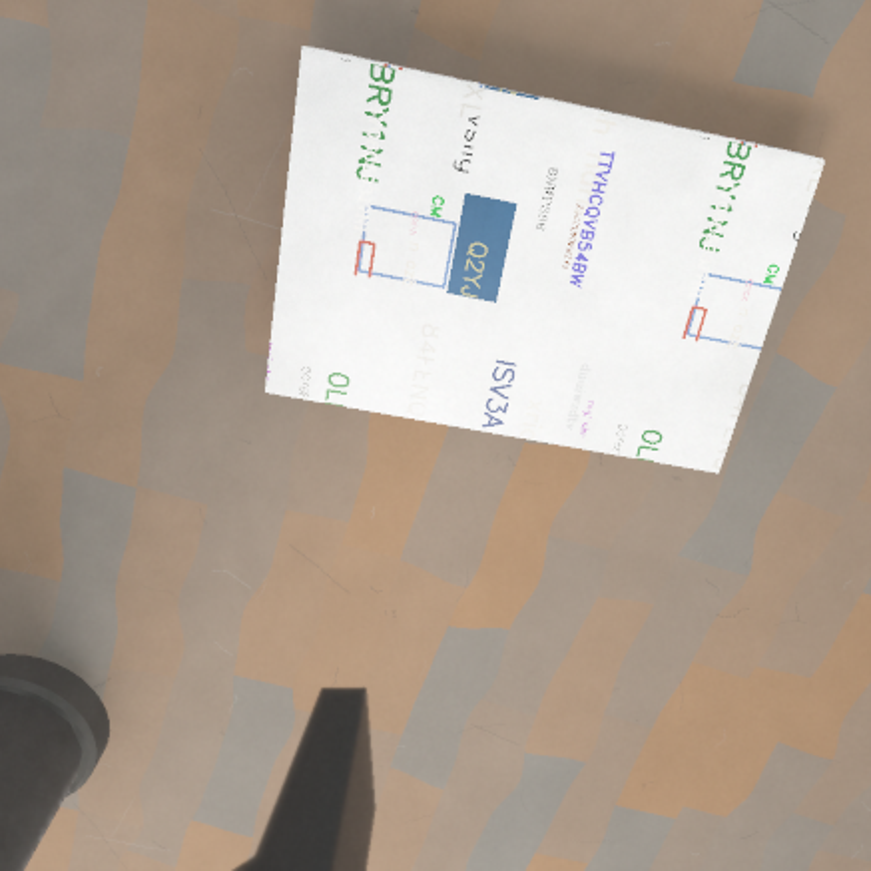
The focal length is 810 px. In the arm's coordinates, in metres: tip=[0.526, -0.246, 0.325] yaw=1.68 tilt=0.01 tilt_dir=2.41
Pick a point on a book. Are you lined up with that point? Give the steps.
Book: at (527, 262)
Going straight down, the gripper lands at: (531, 262)
Error right in the image ~ -0.002 m
Error up in the image ~ 0.000 m
Image right, in the arm's axes = (cos(yaw), sin(yaw)) = (cos(1.68), sin(1.68)) = (-0.109, 0.994)
Image up, in the arm's axes = (-sin(yaw), cos(yaw)) = (-0.994, -0.109)
Move = error right * image right + error up * image up = -0.002 * (-0.109, 0.994) + 0.000 * (-0.994, -0.109) = (0.000, -0.002) m
Goal = tip + move = (0.526, -0.246) + (0.000, -0.002) = (0.526, -0.248) m
Length of the move = sqrt(0.000**2 + (-0.002)**2) = 0.002 m
Lined up (within 0.02 m)? 0.002 < 0.02, so yes
